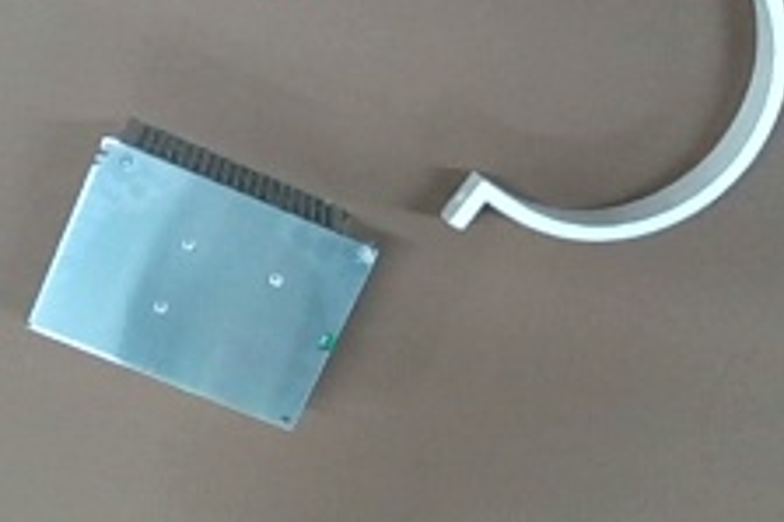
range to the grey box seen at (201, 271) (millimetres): 601
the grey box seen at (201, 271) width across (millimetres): 130
